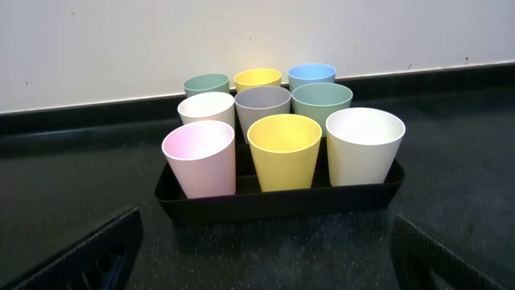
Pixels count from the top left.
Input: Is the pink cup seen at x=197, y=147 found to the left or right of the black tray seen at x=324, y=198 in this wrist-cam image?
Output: left
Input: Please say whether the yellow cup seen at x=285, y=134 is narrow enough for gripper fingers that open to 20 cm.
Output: Yes.
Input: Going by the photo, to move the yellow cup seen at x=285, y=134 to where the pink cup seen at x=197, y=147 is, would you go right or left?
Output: left
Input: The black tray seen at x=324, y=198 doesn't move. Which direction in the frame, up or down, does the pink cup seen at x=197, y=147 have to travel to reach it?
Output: down
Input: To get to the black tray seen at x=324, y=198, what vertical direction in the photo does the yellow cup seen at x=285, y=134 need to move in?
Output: down
